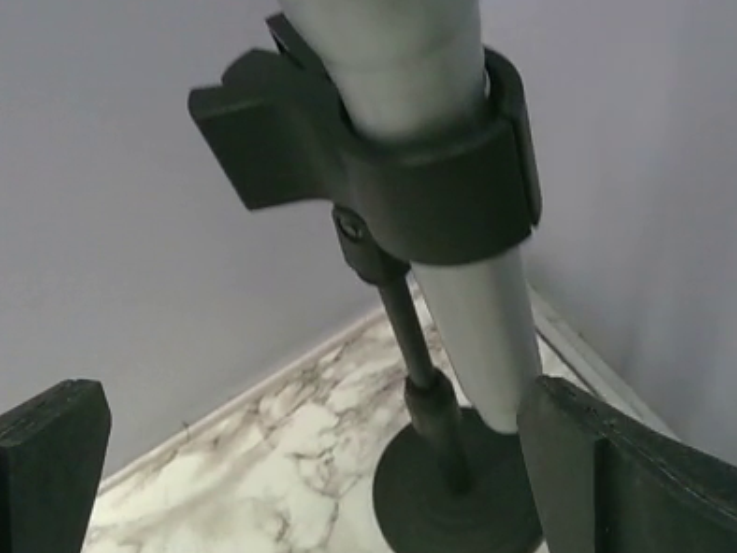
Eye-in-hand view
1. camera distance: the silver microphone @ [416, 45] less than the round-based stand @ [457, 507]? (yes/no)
Yes
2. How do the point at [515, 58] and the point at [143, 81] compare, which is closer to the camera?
The point at [143, 81]
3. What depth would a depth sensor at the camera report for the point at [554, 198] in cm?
About 47.1 centimeters
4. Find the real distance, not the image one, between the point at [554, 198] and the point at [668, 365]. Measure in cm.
About 12.3 centimeters
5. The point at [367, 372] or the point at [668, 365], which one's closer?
The point at [668, 365]
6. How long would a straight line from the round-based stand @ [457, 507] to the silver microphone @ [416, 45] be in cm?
About 34.6 centimeters
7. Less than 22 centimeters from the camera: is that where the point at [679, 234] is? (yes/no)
No
